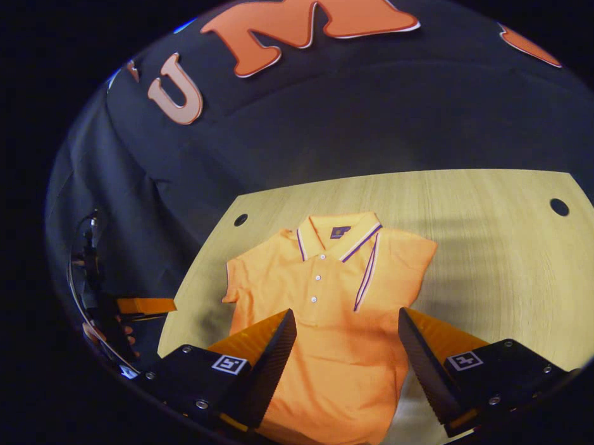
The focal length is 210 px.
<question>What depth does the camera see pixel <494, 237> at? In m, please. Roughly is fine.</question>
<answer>0.18</answer>
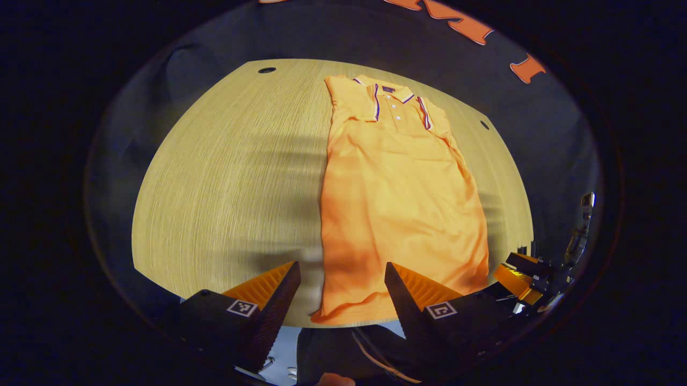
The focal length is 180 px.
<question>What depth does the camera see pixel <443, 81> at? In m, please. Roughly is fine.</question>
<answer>0.44</answer>
